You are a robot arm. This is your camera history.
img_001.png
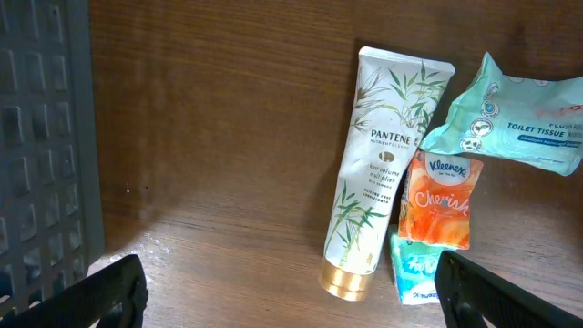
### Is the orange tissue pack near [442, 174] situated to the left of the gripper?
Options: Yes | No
No

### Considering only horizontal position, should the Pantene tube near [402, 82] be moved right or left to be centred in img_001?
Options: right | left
left

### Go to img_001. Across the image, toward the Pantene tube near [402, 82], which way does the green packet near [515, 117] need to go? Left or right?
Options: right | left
left

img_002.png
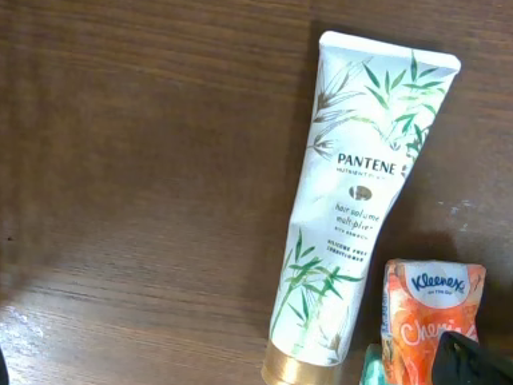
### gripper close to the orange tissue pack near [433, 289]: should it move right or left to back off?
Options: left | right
left

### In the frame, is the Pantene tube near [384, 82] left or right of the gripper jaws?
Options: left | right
right

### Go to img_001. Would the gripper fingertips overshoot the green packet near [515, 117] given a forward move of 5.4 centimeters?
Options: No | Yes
No

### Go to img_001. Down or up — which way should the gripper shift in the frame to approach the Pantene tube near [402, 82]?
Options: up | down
up

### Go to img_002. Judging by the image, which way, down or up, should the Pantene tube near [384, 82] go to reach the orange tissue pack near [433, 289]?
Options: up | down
down

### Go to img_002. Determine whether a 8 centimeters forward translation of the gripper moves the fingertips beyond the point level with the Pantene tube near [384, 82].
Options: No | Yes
No

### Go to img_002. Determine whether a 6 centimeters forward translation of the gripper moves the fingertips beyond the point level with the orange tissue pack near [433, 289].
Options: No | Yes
No

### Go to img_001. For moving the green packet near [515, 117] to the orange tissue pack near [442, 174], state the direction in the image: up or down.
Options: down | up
down

